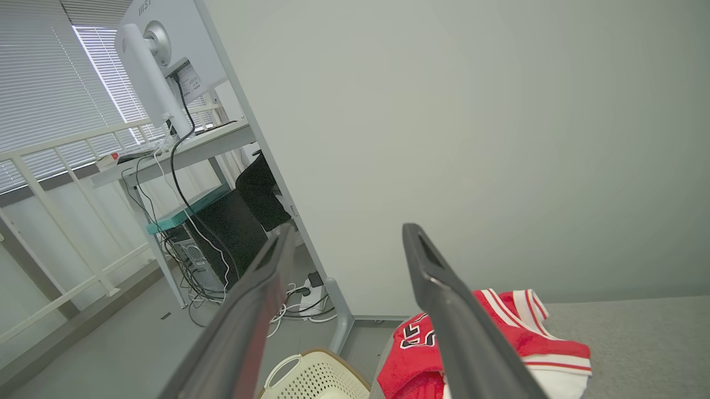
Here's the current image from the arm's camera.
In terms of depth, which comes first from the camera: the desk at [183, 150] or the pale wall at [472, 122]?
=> The pale wall.
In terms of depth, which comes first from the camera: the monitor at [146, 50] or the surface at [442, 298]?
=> The surface at [442, 298].
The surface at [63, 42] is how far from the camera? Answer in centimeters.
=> Approximately 159.1 cm.
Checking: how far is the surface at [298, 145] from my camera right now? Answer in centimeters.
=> Approximately 67.6 cm.
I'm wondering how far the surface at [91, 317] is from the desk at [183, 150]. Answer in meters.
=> Approximately 1.556 m.
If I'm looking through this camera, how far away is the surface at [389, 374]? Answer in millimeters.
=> Approximately 313 mm.
